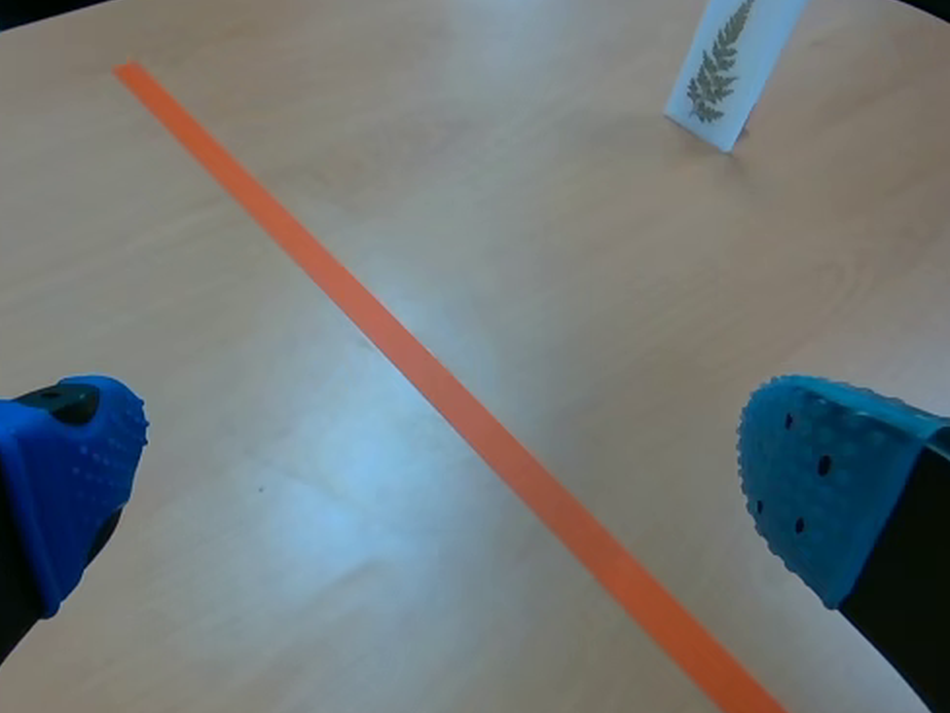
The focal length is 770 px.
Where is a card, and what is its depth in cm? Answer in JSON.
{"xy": [736, 47], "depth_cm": 46.8}
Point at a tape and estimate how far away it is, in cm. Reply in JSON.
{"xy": [474, 417], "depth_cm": 36.8}
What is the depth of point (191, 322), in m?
0.40
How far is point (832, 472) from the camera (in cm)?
9.2
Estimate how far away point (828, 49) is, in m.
0.59
